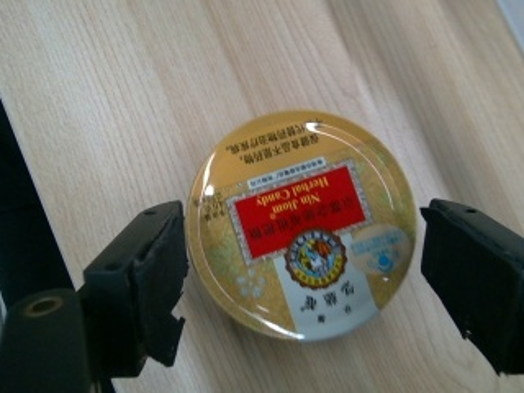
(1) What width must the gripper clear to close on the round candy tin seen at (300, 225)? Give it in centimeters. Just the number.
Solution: 5.9
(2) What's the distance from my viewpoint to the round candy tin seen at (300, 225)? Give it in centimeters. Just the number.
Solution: 10.5
